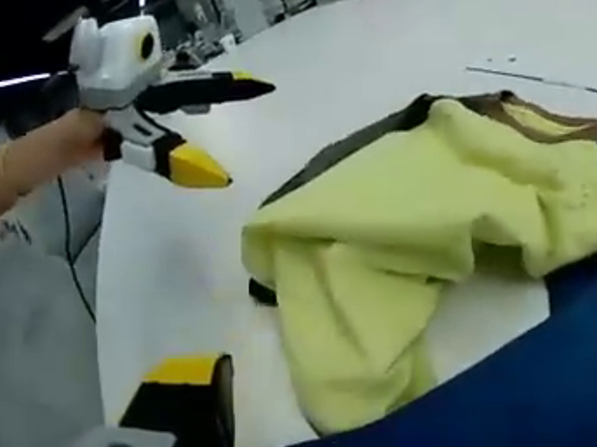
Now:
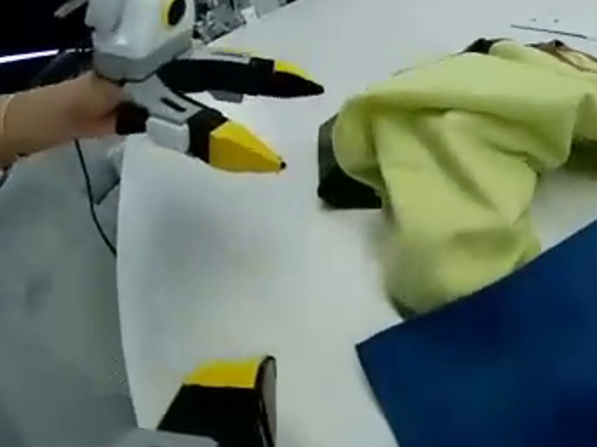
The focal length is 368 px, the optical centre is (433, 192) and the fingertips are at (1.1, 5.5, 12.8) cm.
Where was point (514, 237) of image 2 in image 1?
[389, 381]
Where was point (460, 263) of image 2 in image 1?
[337, 402]
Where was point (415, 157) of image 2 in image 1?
[305, 289]
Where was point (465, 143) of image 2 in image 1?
[347, 280]
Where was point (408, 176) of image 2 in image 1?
[297, 310]
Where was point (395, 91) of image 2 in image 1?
[288, 218]
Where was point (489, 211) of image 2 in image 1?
[360, 358]
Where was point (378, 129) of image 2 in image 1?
[276, 255]
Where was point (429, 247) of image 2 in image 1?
[311, 385]
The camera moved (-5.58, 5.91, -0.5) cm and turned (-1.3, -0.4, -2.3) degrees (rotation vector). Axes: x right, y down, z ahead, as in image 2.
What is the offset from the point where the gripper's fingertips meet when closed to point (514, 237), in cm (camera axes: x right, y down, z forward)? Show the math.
Match in image 1: (389, 381)
Lens distortion: too large to triangulate
Estimated depth ≈ 15.0 cm
Right of the camera = (x - centre x) * depth / focal length = (514 - 433) * 15.0 / 368 = 3.3 cm
Down from the camera = (y - centre y) * depth / focal length = (237 - 192) * 15.0 / 368 = 1.8 cm
From the fingertips = (right, down, depth) - fingertips = (3.3, 1.8, 15.0) - (1.1, 5.5, 12.8) = (2.2, -3.7, 2.2) cm
If I closed now, would that point be between the fingertips? no
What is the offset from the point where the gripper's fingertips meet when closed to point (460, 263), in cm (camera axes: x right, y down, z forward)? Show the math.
Match in image 1: (337, 402)
Lens distortion: too large to triangulate
Estimated depth ≈ 14.7 cm
Right of the camera = (x - centre x) * depth / focal length = (460 - 433) * 14.7 / 368 = 1.1 cm
Down from the camera = (y - centre y) * depth / focal length = (263 - 192) * 14.7 / 368 = 2.8 cm
From the fingertips = (right, down, depth) - fingertips = (1.1, 2.8, 14.7) - (1.1, 5.5, 12.8) = (0.0, -2.7, 1.9) cm
If I closed now, would that point be between the fingertips? no
